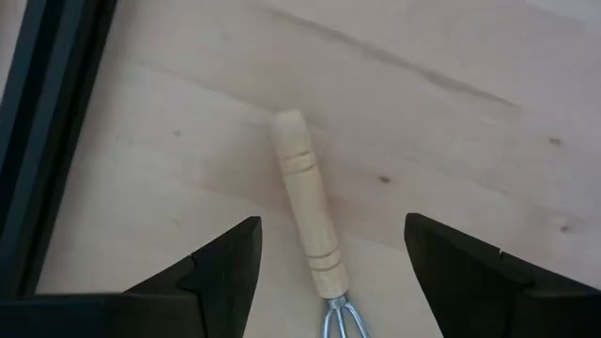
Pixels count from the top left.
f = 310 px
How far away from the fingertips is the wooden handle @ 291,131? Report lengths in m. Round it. Distance is 0.06 m.
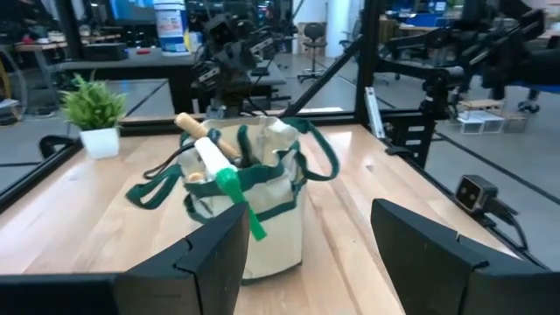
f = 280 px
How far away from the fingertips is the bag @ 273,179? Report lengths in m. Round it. Distance is 0.15 m.
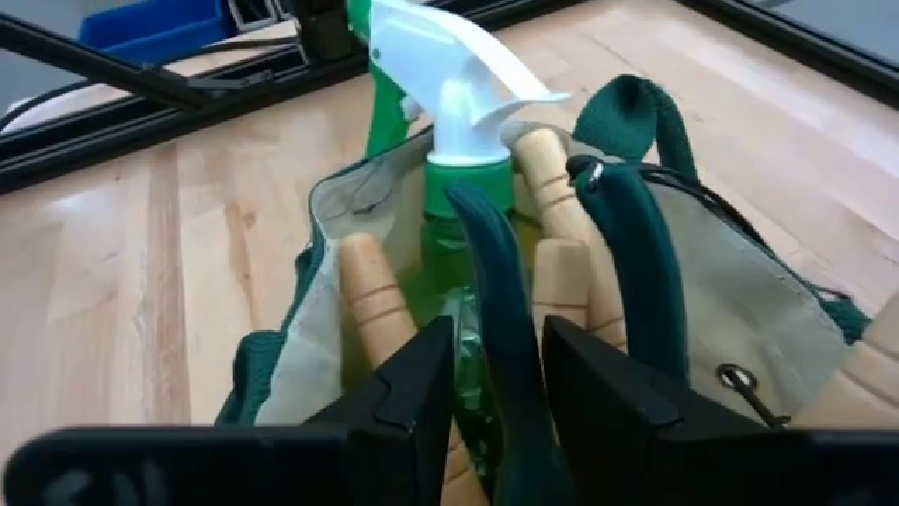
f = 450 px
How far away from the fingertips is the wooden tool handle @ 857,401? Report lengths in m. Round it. Distance is 0.07 m.
